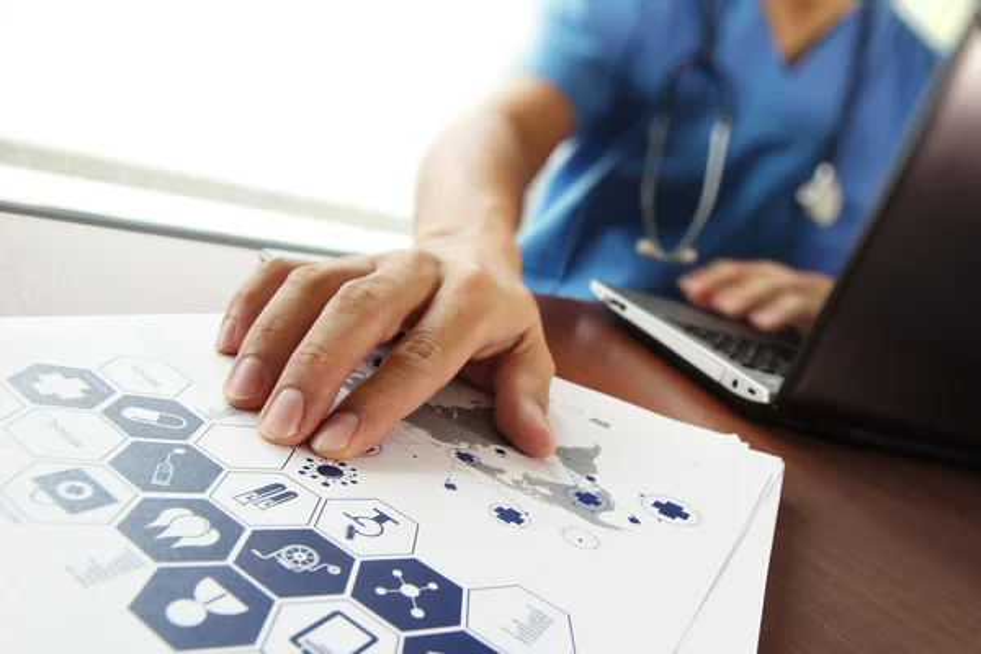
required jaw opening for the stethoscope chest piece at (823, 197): 4.1 centimeters.
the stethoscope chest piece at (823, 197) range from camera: 73.3 centimeters.
